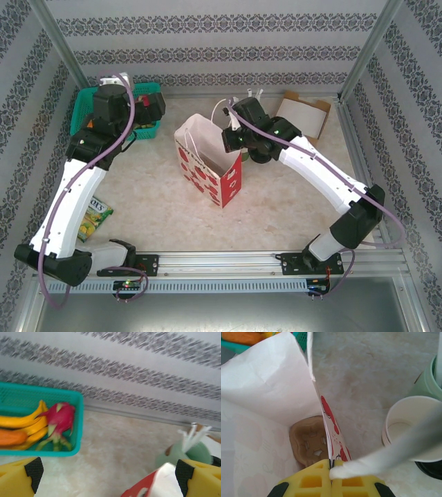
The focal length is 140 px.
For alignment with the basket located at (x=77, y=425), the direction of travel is left.
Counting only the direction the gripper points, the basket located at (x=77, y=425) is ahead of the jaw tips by 32 centimetres.
